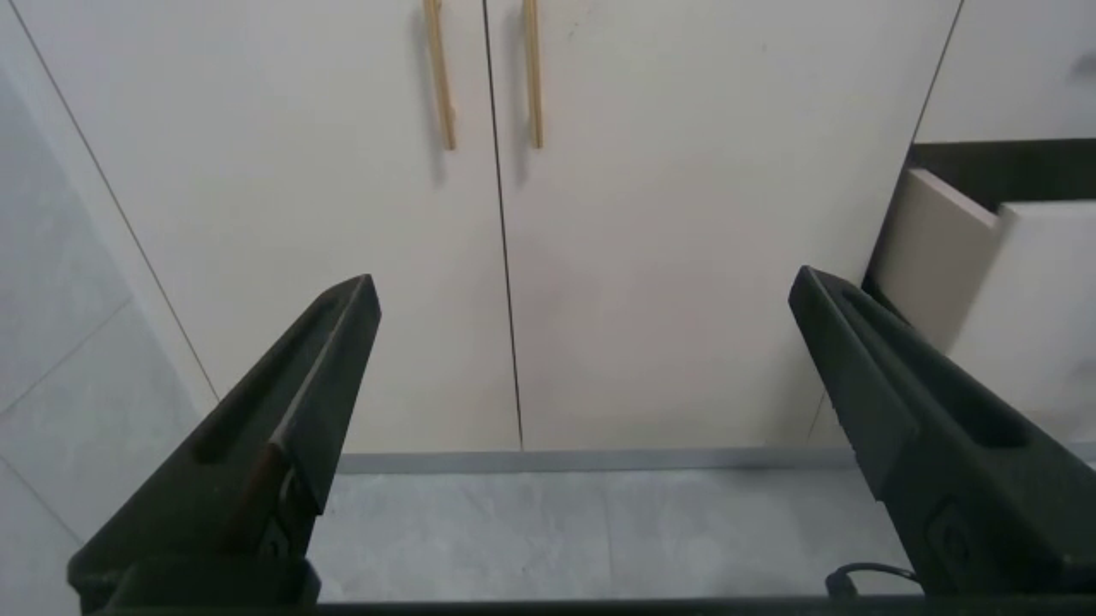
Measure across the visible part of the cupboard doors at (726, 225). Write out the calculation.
Real span ≈ 36.9 cm
Endpoints: (506, 225), (881, 225)
Span in the image = 881 - 506 = 375 px
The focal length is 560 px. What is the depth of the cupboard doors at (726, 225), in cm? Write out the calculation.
Distance from the camera = focal length · real span / span in the image = 560 · 36.9 / 375 = 55.1 cm
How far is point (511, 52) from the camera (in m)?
0.458
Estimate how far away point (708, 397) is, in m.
0.692
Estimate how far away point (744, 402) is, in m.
0.698
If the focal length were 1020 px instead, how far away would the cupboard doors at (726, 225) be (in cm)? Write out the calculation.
Distance from the camera = focal length · real span / span in the image = 1020 · 36.9 / 375 = 100.4 cm
